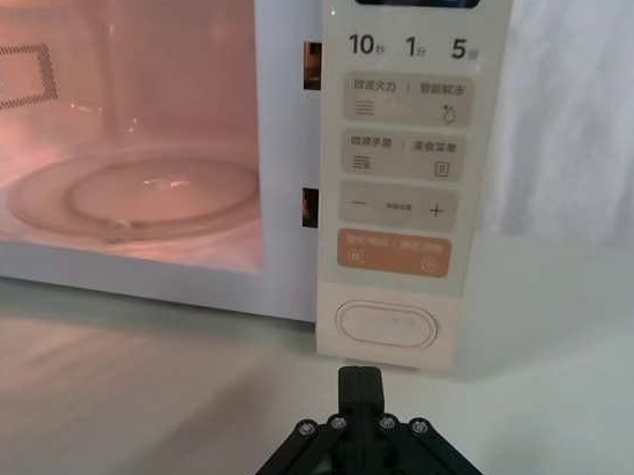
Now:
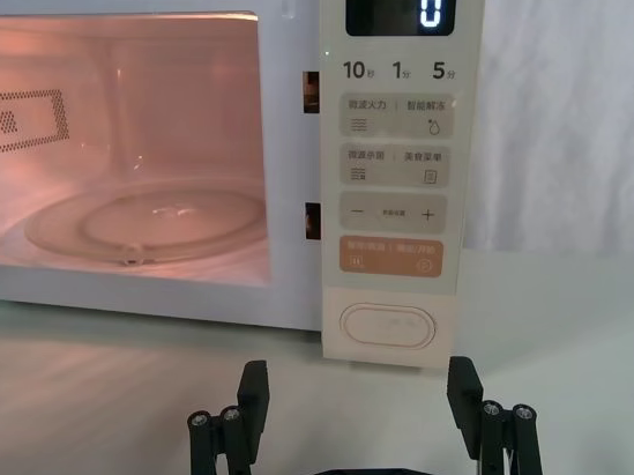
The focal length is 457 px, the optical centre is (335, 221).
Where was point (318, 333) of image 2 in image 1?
[312, 326]
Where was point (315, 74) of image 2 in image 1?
[318, 46]
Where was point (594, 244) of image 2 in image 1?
[605, 230]
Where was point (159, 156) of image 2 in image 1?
[154, 120]
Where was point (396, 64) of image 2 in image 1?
[410, 39]
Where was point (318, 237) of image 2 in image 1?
[315, 226]
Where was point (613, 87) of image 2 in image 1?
out of view
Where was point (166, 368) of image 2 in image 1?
[152, 355]
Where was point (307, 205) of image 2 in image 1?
[305, 190]
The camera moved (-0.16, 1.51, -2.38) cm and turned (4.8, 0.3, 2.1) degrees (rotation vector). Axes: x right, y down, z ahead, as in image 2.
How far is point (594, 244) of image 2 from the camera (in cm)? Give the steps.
Match in image 1: (605, 230)
Lens distortion: small
Corrected for the turn = (605, 230) rotated by (-4.8, -0.3, -2.1) degrees = (604, 258)
Parallax in y = 258 − 244 = 14 px
Pixels from centre = 258 − 221 = 37 px
Depth = (focal length × move down − pixels from centre × move ahead) ÷ parallax = (457 × 1.51 − 37 × (-2.38)) ÷ 14 = (690.07 − (-88.06)) ÷ 14 = 778.13 ÷ 14 = 55.6 cm
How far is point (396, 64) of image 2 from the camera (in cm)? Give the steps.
Match in image 1: (410, 39)
Lens distortion: small
Corrected for the turn = (410, 39) rotated by (-4.8, -0.3, -2.1) degrees = (400, 80)
Parallax in y = 80 − 64 = 16 px
Pixels from centre = 80 − 221 = -141 px
Depth = (focal length × move down − pixels from centre × move ahead) ÷ parallax = (457 × 1.51 − (-141) × (-2.38)) ÷ 16 = (690.07 − 335.58) ÷ 16 = 354.49 ÷ 16 = 22.2 cm
